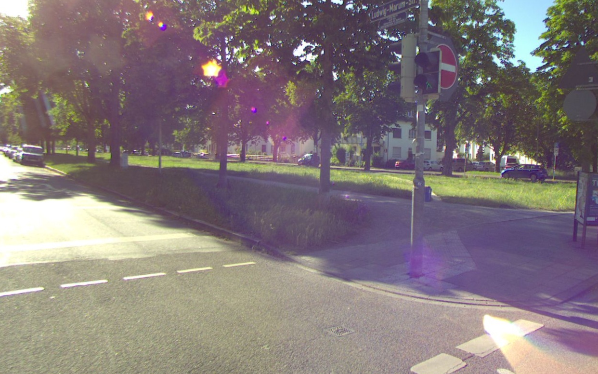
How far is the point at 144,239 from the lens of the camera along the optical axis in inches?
341

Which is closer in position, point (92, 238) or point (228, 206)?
point (92, 238)

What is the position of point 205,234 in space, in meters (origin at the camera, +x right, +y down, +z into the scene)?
(-1.84, 0.89, 9.54)

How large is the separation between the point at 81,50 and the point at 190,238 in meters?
25.4

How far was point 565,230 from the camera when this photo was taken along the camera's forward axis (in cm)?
953

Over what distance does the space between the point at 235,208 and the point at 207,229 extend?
2127 millimetres

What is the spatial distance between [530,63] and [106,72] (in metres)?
31.8

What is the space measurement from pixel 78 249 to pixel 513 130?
49226 millimetres

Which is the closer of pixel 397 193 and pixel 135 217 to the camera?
pixel 135 217

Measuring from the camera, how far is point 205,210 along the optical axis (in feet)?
40.2

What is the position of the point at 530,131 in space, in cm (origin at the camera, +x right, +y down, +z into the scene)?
(2497, -572, 5033)

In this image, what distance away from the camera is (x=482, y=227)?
9.66 m

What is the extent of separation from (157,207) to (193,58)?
5.52m

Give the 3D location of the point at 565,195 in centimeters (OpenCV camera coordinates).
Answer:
(820, 27, 1445)

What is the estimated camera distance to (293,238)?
328 inches

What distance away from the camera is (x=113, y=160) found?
1326 inches

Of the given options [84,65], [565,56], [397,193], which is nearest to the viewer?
[397,193]

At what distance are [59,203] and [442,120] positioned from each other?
103 feet

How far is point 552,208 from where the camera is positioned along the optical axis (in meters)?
13.5

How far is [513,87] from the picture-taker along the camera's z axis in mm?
35982

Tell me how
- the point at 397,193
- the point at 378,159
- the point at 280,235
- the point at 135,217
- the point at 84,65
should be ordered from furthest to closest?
the point at 378,159
the point at 84,65
the point at 397,193
the point at 135,217
the point at 280,235

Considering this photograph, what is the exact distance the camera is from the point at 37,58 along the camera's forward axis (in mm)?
34195

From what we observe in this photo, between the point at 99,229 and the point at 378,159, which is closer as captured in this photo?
the point at 99,229
